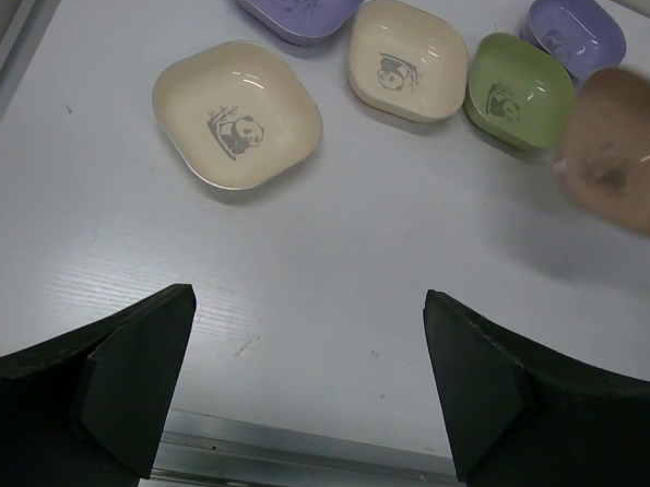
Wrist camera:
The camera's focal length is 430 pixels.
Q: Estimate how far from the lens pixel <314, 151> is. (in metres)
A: About 0.423 metres.
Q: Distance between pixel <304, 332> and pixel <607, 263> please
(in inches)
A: The distance is about 15.5 inches.
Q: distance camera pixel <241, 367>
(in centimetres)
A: 38.3 centimetres from the camera.
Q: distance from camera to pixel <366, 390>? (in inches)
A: The camera is 16.1 inches from pixel <366, 390>.
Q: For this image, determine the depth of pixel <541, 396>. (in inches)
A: 2.7 inches.
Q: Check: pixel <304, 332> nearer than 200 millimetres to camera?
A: Nope
